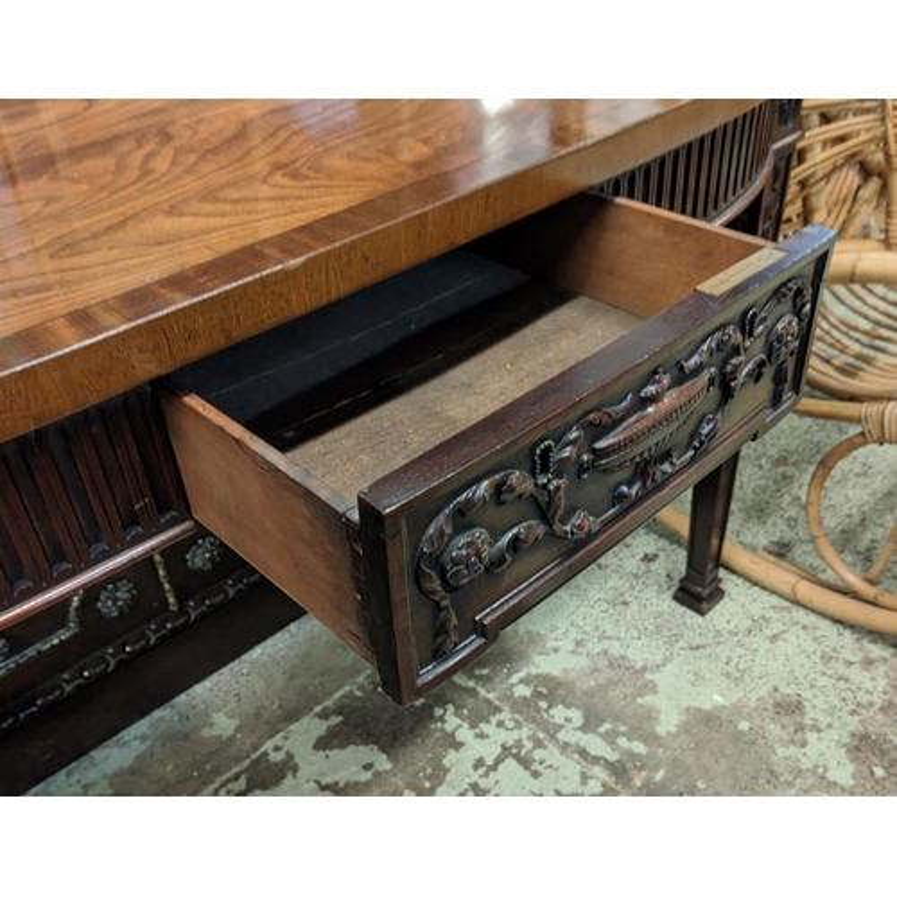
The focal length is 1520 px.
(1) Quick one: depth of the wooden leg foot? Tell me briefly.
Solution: Seen from the camera, the wooden leg foot lies at a depth of 1.78 m.
